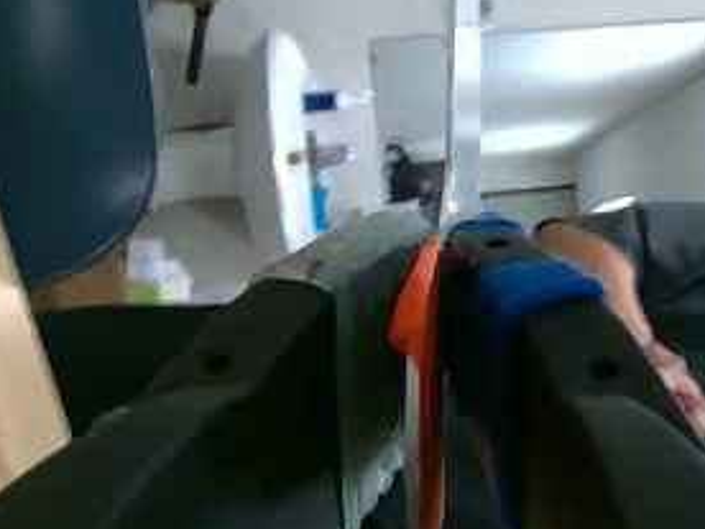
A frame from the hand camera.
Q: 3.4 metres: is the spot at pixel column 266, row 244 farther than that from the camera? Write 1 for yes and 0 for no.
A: 0
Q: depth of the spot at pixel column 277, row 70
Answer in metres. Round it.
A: ~2.3 metres
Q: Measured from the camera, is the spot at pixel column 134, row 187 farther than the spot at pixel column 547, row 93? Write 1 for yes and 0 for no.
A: 0
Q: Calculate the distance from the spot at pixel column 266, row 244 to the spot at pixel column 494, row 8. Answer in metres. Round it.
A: ~0.9 metres
